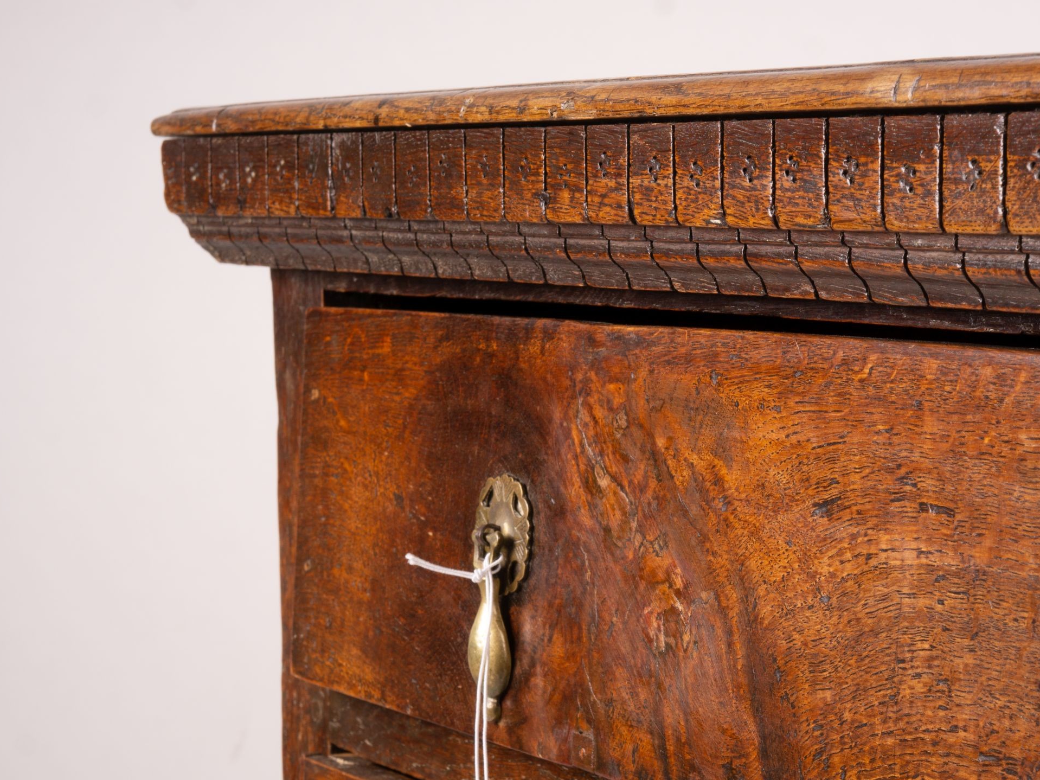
- What would a ruler say the brass drop pull located at 512,555 is, lengthwise?
- around 0.062m
